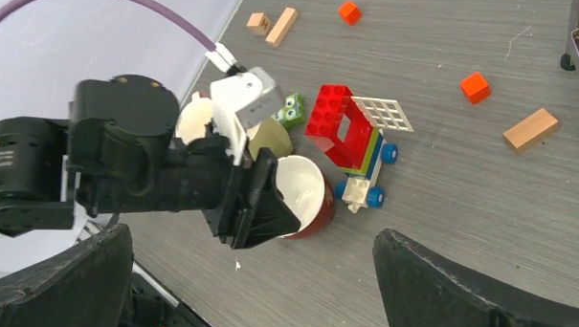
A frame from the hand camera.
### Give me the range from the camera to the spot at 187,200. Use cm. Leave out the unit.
34.6

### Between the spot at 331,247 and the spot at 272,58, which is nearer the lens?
spot at 331,247

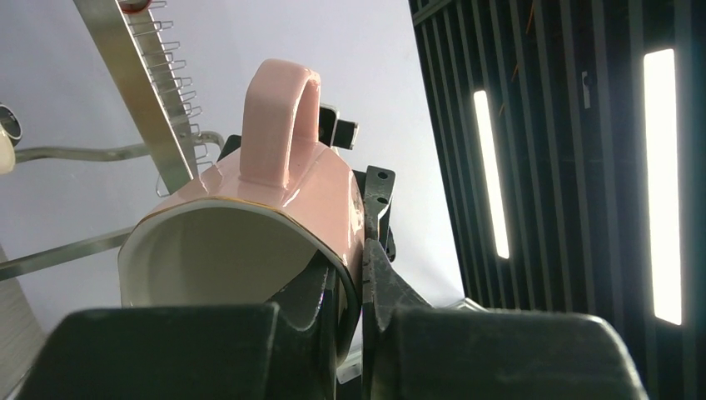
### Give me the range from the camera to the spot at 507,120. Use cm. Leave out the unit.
233.6

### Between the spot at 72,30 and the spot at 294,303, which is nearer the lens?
spot at 294,303

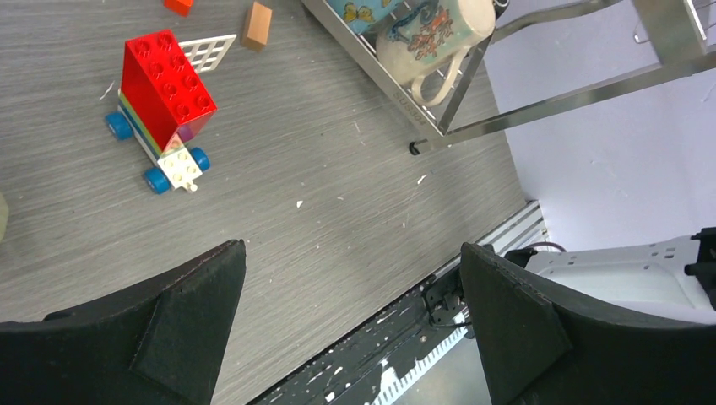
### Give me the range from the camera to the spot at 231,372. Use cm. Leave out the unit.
41.4

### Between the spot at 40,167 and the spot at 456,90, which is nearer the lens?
spot at 40,167

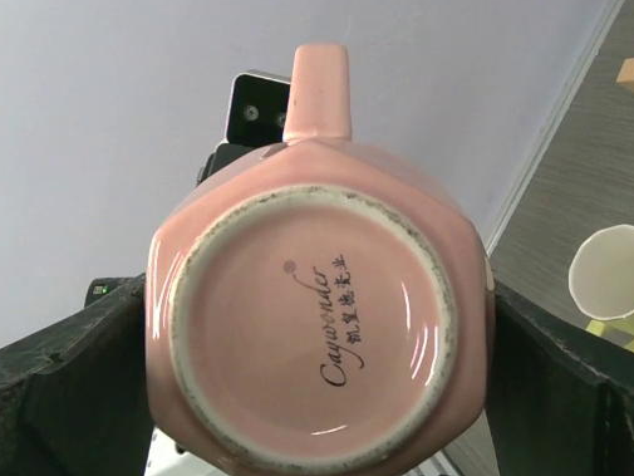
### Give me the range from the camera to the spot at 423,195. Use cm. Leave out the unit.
10.0

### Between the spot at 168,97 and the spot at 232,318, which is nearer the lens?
spot at 232,318

